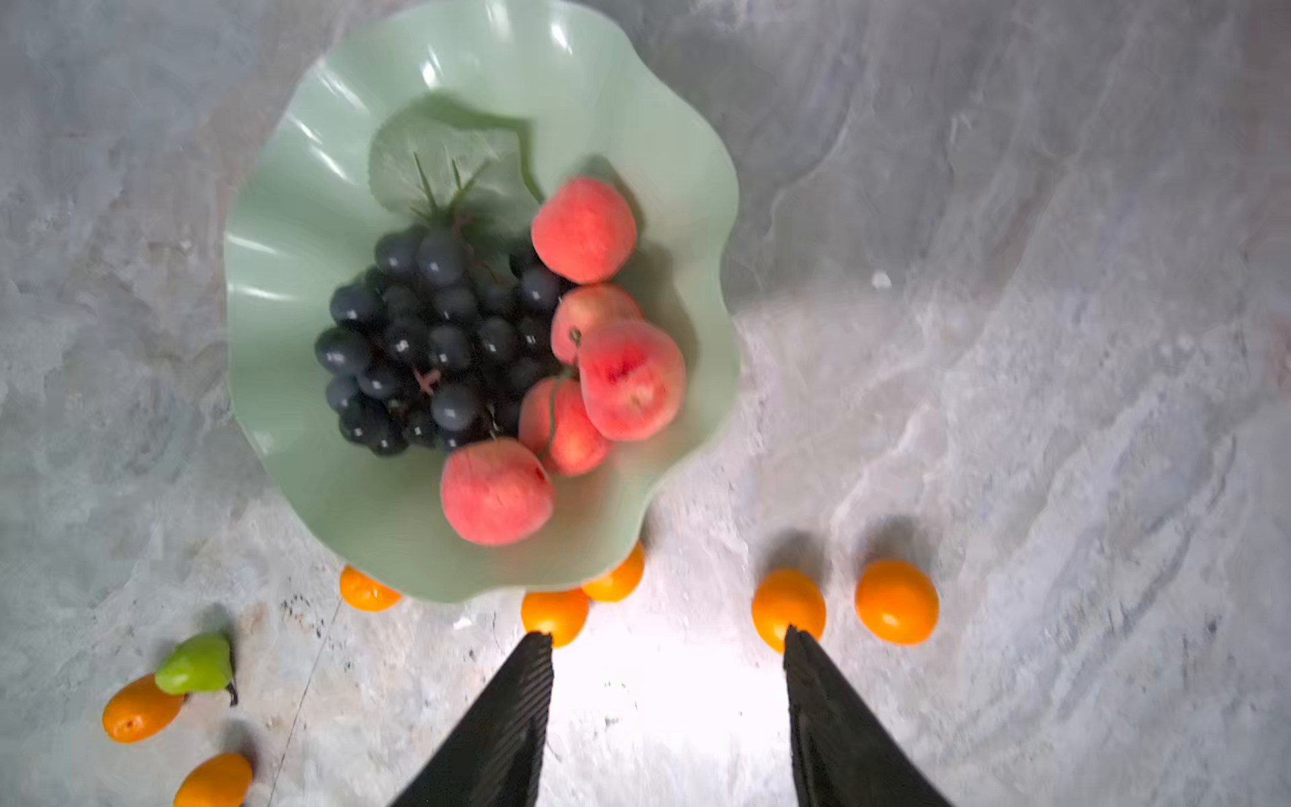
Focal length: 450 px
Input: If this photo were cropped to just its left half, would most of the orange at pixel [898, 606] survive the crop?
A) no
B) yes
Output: A
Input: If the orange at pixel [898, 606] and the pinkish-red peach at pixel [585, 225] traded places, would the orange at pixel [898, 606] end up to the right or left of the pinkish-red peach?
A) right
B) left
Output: B
